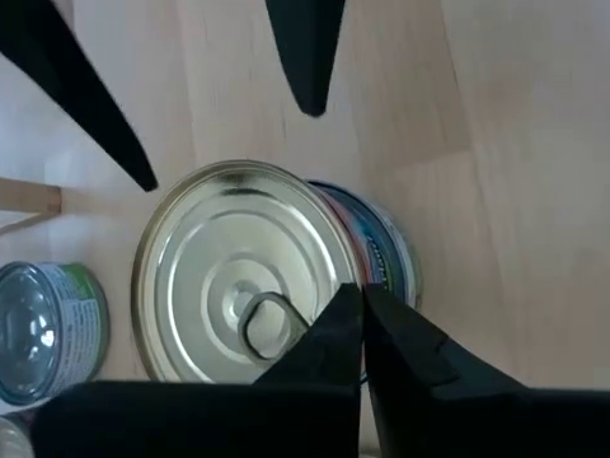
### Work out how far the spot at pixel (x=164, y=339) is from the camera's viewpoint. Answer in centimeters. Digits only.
12.9

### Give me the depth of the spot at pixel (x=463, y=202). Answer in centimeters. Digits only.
16.2

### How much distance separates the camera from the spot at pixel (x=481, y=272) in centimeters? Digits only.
15.7

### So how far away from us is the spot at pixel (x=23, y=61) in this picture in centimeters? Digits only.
8.1

